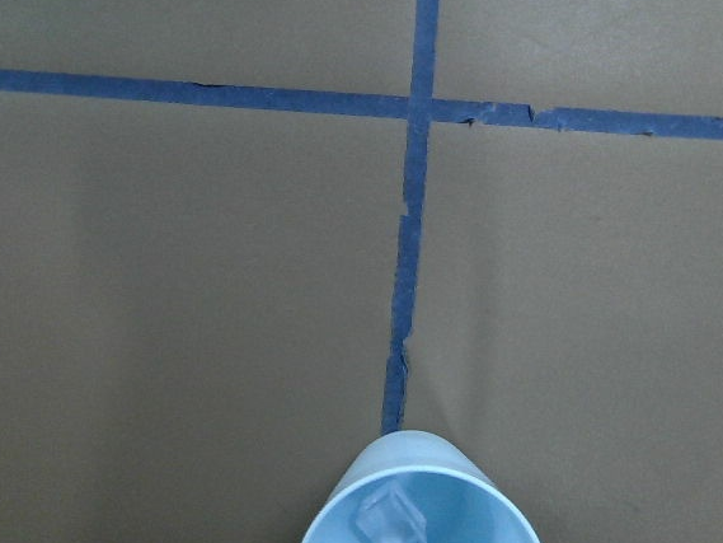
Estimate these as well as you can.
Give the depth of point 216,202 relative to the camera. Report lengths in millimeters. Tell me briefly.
The depth is 263 millimeters.
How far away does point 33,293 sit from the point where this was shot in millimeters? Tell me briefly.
Estimated at 268 millimeters.
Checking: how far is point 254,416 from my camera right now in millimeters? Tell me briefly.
I'd say 262 millimeters.
